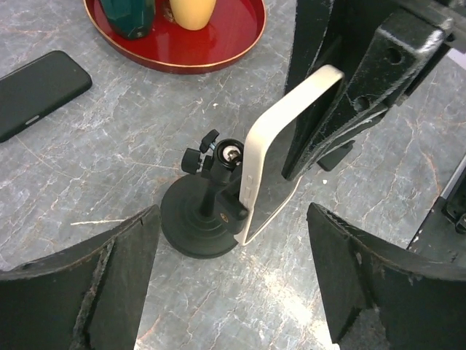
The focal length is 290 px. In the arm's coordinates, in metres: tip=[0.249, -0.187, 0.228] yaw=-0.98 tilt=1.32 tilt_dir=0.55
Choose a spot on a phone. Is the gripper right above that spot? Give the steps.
Phone: at (34, 90)
Where the gripper would land: (206, 267)
Offset right in the picture: about -0.242 m
Offset up in the picture: about 0.218 m
Picture right, in the arm's axes = (cos(yaw), sin(yaw)) = (cos(-0.98), sin(-0.98)) = (0.557, -0.830)
Picture up, in the arm's axes = (-sin(yaw), cos(yaw)) = (0.830, 0.557)
Move = offset right * picture right + offset up * picture up = -0.242 * (0.557, -0.830) + 0.218 * (0.830, 0.557) = (0.046, 0.322) m
New position = tip + move = (0.249, -0.187) + (0.046, 0.322) = (0.295, 0.135) m
Length of the move = sqrt(0.046^2 + 0.322^2) = 0.325 m
Lined up (within 0.02 m)? 0.325 >= 0.02, so no
